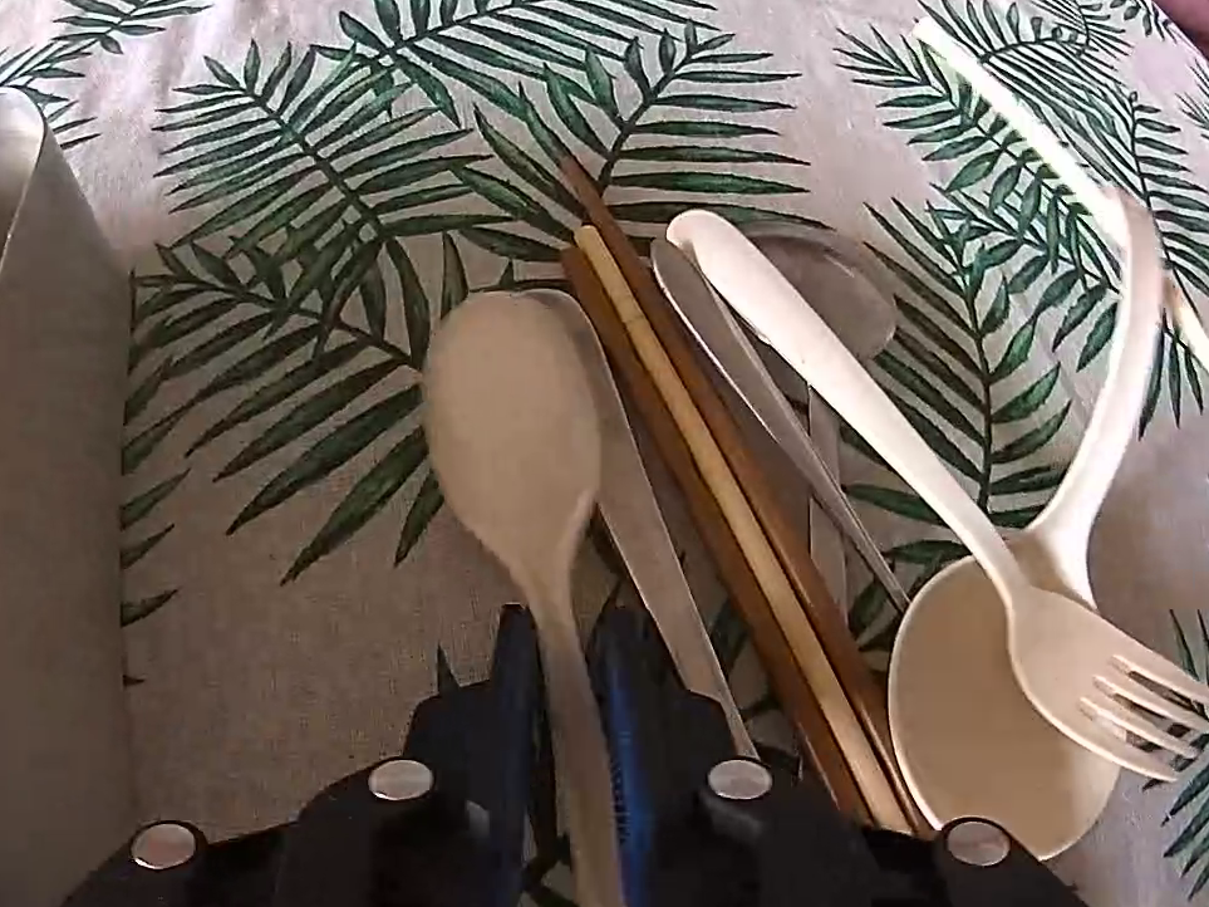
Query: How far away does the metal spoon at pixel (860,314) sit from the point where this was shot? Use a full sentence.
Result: From where the picture was taken, the metal spoon at pixel (860,314) is about 167 millimeters away.
